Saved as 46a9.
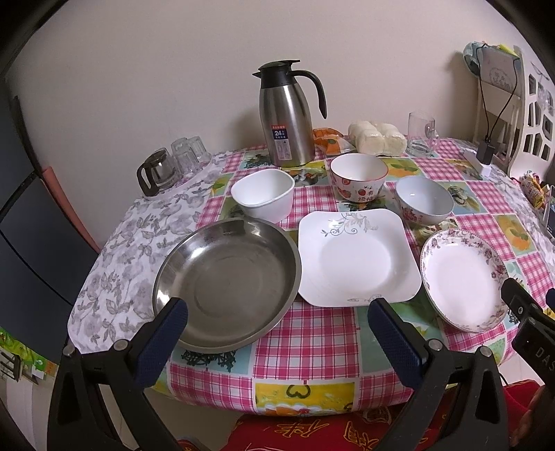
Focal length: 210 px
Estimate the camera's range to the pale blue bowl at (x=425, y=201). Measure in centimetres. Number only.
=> 32.7
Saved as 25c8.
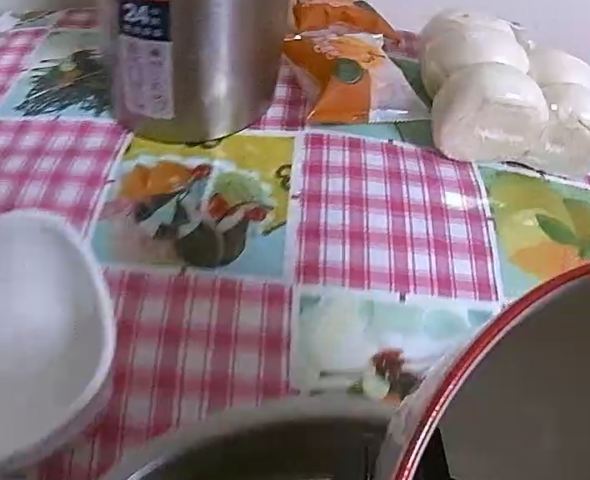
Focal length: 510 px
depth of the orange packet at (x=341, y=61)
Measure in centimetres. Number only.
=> 33.7
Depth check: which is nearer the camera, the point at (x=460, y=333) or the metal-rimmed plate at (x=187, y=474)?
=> metal-rimmed plate at (x=187, y=474)
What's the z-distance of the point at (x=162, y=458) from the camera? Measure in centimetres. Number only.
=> 16.0
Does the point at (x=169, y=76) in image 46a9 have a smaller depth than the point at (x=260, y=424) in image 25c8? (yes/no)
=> no
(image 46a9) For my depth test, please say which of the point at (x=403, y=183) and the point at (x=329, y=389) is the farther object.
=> point at (x=403, y=183)
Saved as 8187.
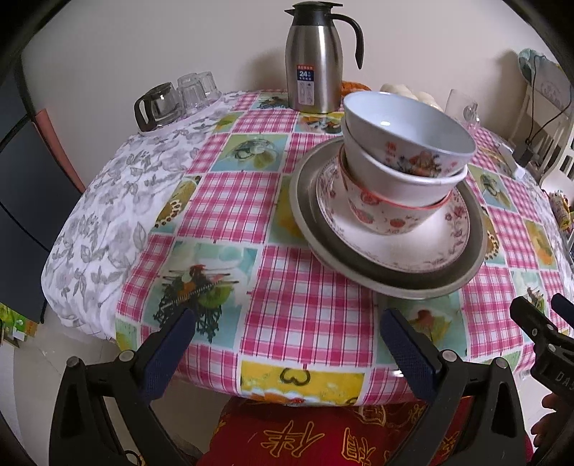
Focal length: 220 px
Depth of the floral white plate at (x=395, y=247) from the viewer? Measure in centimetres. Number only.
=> 20.0
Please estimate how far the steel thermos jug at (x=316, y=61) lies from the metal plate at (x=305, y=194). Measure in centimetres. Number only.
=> 33.8
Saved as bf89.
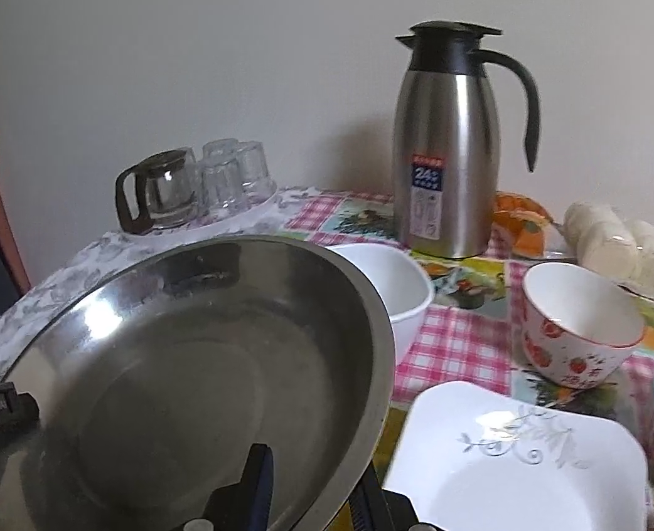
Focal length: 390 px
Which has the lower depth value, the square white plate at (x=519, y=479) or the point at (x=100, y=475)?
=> point at (x=100, y=475)
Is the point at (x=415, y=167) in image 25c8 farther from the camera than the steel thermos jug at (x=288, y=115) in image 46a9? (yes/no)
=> no
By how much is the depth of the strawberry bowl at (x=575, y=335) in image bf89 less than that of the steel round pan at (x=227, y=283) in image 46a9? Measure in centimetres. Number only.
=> 9.8
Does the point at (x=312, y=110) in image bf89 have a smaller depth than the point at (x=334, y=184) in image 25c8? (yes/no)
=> no
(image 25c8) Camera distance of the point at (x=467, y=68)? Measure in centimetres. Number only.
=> 31.9
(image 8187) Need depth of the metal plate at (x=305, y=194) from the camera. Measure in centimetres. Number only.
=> 21.4
